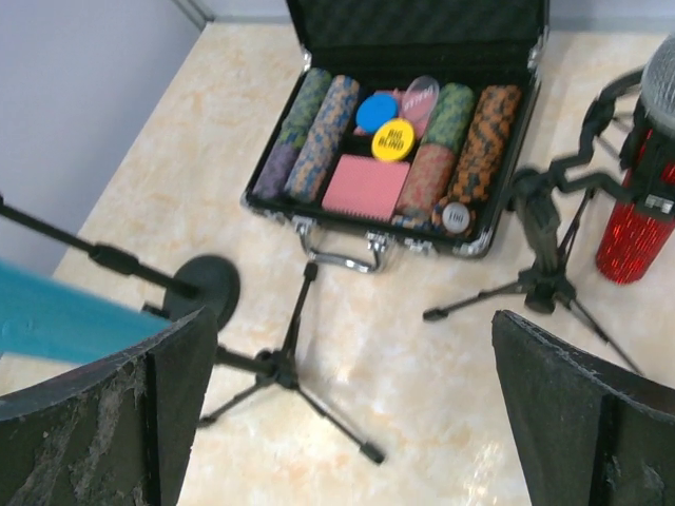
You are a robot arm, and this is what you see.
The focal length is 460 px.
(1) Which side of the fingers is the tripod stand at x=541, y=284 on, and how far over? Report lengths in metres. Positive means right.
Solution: 0.132
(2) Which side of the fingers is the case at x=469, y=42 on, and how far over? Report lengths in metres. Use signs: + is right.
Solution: 0.115
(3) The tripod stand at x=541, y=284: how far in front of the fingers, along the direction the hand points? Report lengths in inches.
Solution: 4.6
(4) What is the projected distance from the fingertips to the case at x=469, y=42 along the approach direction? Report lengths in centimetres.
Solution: 40.1
